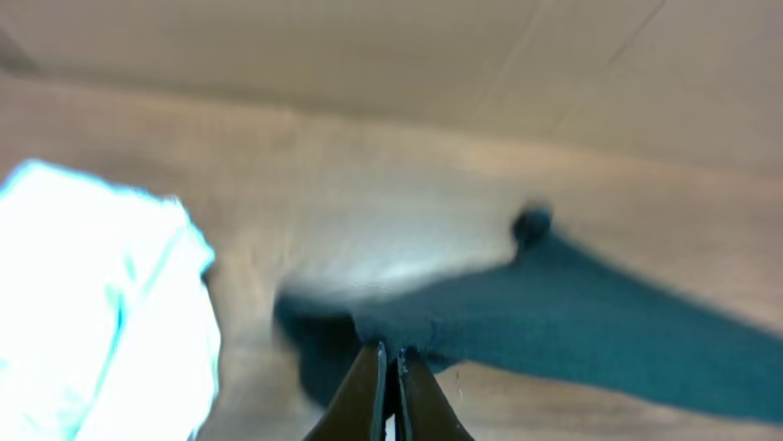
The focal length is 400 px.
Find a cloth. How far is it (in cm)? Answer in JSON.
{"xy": [553, 317], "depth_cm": 54.1}
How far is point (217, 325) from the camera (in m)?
0.494
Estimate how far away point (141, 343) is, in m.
0.387
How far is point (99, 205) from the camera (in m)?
0.391
